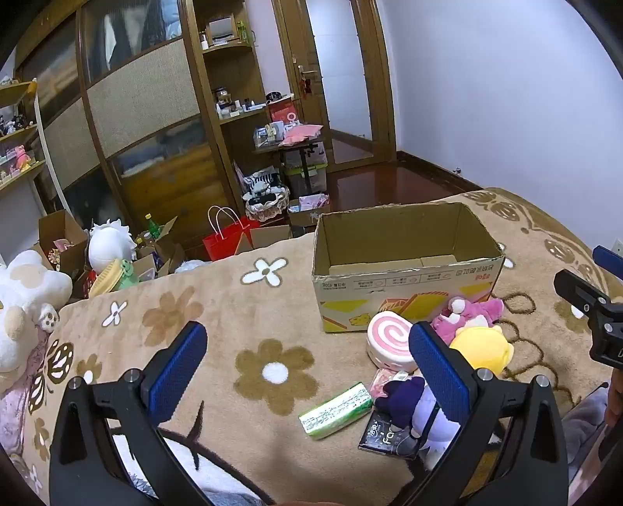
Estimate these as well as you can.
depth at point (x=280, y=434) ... 220 mm.
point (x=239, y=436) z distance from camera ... 220 mm.
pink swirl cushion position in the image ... (x=388, y=345)
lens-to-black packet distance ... 187 mm.
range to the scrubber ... Not visible.
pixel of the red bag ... (x=227, y=238)
